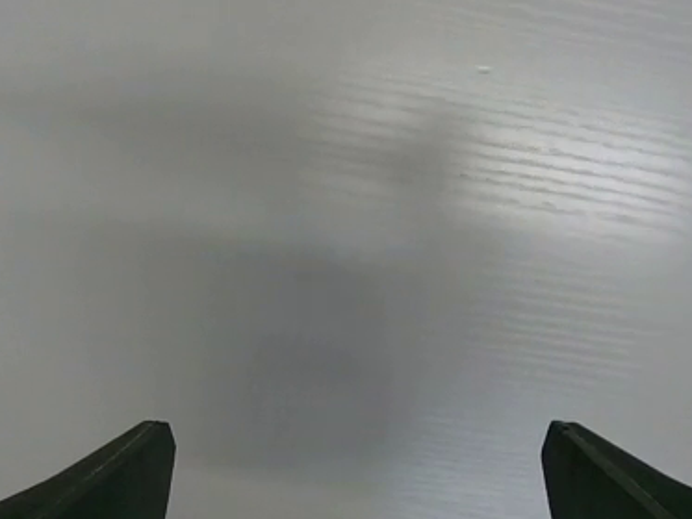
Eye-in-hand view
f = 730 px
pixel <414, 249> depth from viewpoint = 10.4 inches.
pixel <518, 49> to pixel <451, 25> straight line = 0.9 inches.
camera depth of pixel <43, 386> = 11.2 inches.
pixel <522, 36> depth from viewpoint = 9.8 inches.
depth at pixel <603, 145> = 9.9 inches.
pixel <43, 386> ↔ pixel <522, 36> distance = 8.7 inches.
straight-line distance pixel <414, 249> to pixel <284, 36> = 3.4 inches.
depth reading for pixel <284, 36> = 10.2 inches.
